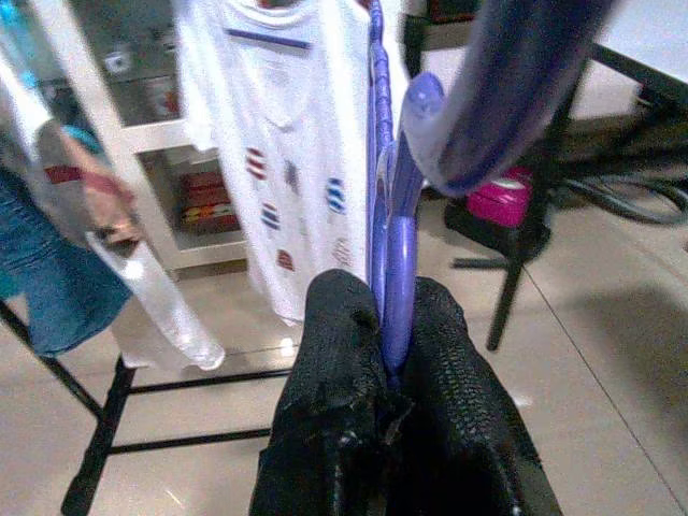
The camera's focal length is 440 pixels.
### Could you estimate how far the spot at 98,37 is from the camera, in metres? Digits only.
0.904

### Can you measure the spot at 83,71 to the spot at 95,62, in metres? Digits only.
0.029

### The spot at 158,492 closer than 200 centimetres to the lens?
yes

